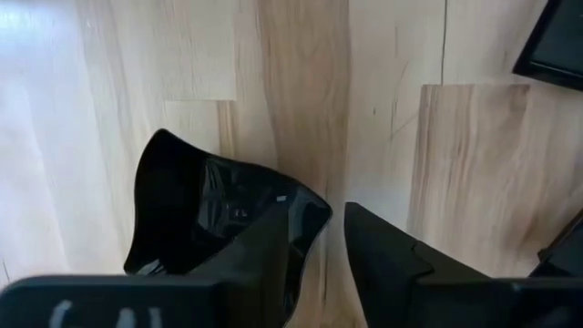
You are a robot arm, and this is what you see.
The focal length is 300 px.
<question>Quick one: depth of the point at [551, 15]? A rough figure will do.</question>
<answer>I'd estimate 0.11 m.</answer>
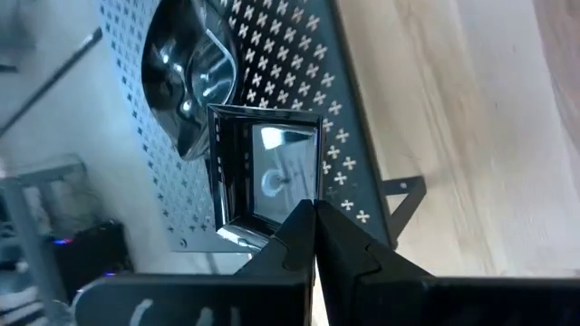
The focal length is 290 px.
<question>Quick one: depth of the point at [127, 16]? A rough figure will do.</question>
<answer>I'd estimate 0.24 m.</answer>
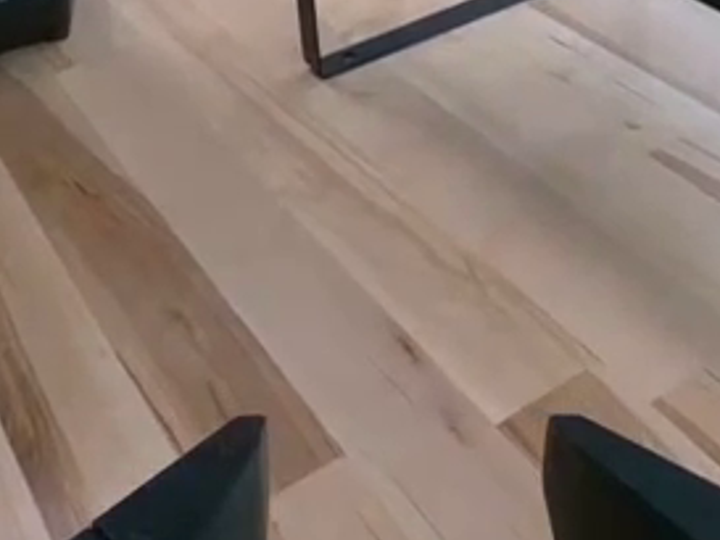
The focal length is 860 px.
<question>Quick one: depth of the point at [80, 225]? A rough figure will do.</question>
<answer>I'd estimate 0.35 m.</answer>
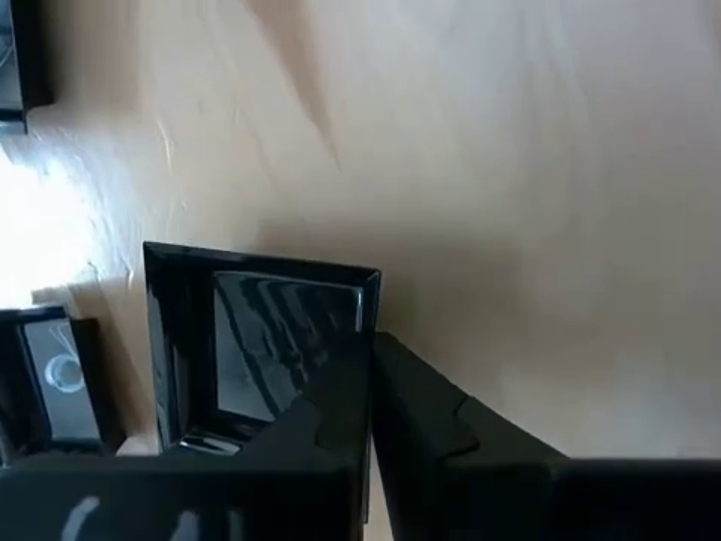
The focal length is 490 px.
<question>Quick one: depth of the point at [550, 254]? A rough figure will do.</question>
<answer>I'd estimate 0.11 m.</answer>
